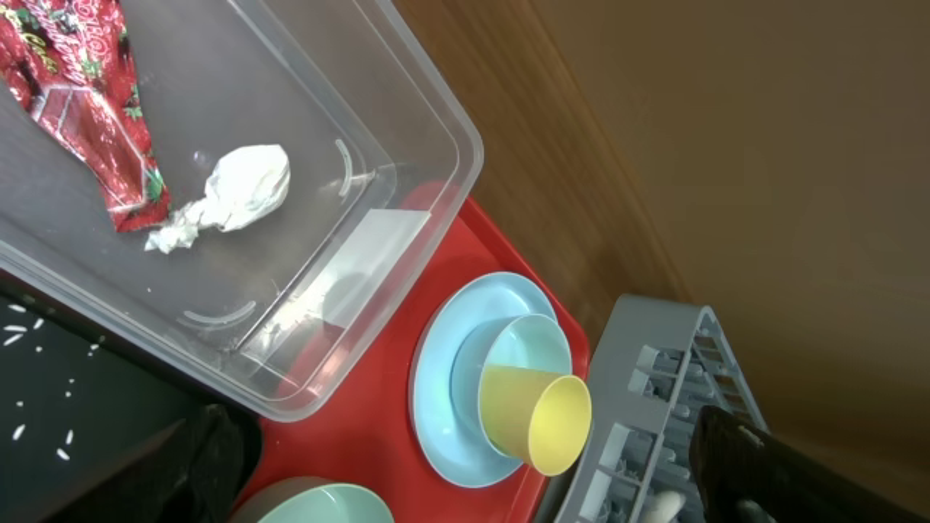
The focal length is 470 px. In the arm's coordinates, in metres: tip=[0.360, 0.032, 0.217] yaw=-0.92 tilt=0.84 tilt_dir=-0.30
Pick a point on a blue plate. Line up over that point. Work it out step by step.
Blue plate: pixel (502, 295)
Spot straight below the gripper: (190, 318)
Offset right in the picture ≈ 0.248 m
Offset up in the picture ≈ 0.002 m
Picture right, in the arm's axes = (cos(yaw), sin(yaw)) = (cos(-0.92), sin(-0.92)) = (0.606, -0.796)
Picture up, in the arm's axes = (-sin(yaw), cos(yaw)) = (0.796, 0.606)
Move = offset right × picture right + offset up × picture up = 0.248 × (0.606, -0.796) + 0.002 × (0.796, 0.606) = (0.152, -0.196) m
Target = tip + move = (0.360, 0.032) + (0.152, -0.196) = (0.512, -0.164) m
Distance to move = √(0.152² + (-0.196)²) = 0.248 m
Lined up to begin with (within 0.02 m)? 0.248 ≥ 0.02, so no
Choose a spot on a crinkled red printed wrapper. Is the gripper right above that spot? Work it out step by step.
Crinkled red printed wrapper: pixel (66, 57)
Spot straight below the gripper: (190, 318)
Offset right in the picture ≈ -0.054 m
Offset up in the picture ≈ 0.125 m
Picture right, in the arm's axes = (cos(yaw), sin(yaw)) = (cos(-0.92), sin(-0.92)) = (0.606, -0.796)
Picture up, in the arm's axes = (-sin(yaw), cos(yaw)) = (0.796, 0.606)
Move = offset right × picture right + offset up × picture up = -0.054 × (0.606, -0.796) + 0.125 × (0.796, 0.606) = (0.067, 0.119) m
Target = tip + move = (0.360, 0.032) + (0.067, 0.119) = (0.427, 0.151) m
Distance to move = √(0.067² + 0.119²) = 0.137 m
Lined up (within 0.02 m)? 0.137 ≥ 0.02, so no
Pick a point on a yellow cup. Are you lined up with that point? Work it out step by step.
Yellow cup: pixel (534, 401)
Spot straight below the gripper: (190, 318)
Offset right in the picture ≈ 0.199 m
Offset up in the picture ≈ -0.066 m
Picture right, in the arm's axes = (cos(yaw), sin(yaw)) = (cos(-0.92), sin(-0.92)) = (0.606, -0.796)
Picture up, in the arm's axes = (-sin(yaw), cos(yaw)) = (0.796, 0.606)
Move = offset right × picture right + offset up × picture up = 0.199 × (0.606, -0.796) + (-0.066) × (0.796, 0.606) = (0.068, -0.198) m
Target = tip + move = (0.360, 0.032) + (0.068, -0.198) = (0.428, -0.166) m
Distance to move = √(0.068² + (-0.198)²) = 0.209 m
Lined up (within 0.02 m)? 0.209 ≥ 0.02, so no
